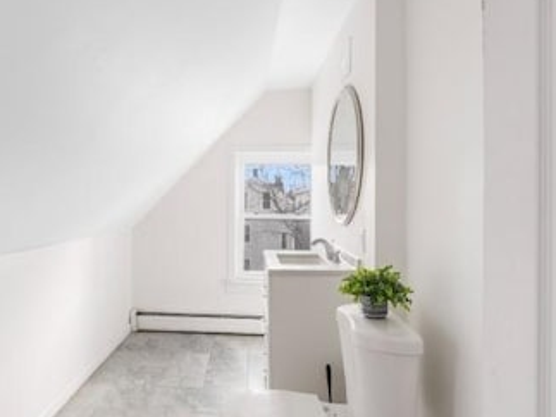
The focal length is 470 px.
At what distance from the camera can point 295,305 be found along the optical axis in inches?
89.0

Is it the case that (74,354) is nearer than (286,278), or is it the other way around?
(286,278)

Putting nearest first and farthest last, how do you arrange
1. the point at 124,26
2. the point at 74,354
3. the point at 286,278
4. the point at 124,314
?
the point at 124,26 → the point at 286,278 → the point at 74,354 → the point at 124,314

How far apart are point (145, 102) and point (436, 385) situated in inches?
58.3

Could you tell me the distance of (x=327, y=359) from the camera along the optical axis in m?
2.28

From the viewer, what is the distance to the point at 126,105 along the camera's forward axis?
5.33ft

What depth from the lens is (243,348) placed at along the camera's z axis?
3.75 meters

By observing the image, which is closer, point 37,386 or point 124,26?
point 124,26

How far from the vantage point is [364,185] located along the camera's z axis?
230 centimetres

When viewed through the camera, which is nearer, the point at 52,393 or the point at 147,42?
the point at 147,42

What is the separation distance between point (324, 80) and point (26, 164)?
245cm

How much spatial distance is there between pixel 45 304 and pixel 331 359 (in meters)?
1.52

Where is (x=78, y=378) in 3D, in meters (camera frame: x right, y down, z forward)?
(-1.28, 1.09, 2.84)

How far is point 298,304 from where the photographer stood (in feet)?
7.42

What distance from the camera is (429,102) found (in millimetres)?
1864

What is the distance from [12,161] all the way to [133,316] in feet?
9.81

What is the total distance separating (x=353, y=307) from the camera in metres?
1.87

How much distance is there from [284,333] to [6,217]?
133 cm

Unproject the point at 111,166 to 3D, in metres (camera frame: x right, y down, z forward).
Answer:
(-0.74, -0.18, 2.00)

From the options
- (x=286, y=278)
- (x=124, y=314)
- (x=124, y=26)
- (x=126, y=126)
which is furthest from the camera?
(x=124, y=314)

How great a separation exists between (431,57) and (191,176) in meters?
2.67

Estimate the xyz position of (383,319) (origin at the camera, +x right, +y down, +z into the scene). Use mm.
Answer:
(367, 405, 1760)

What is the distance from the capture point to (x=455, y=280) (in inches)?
64.5
